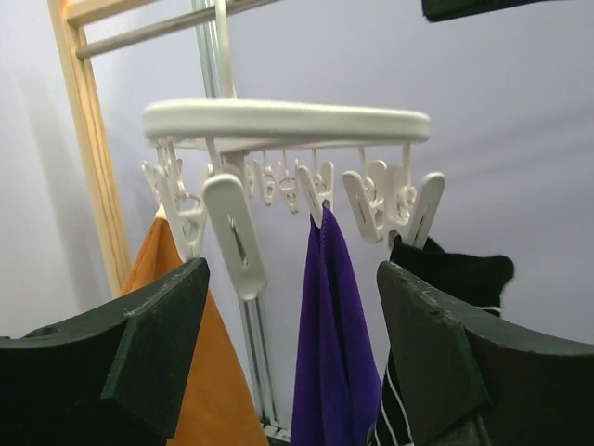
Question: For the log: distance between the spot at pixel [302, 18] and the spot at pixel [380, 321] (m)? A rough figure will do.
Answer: roughly 0.47 meters

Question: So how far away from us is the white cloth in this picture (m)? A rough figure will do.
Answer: white cloth not found

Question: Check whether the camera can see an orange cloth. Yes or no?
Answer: yes

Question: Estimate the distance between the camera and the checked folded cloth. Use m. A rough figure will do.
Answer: no checked folded cloth in view

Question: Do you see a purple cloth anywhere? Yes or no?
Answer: yes

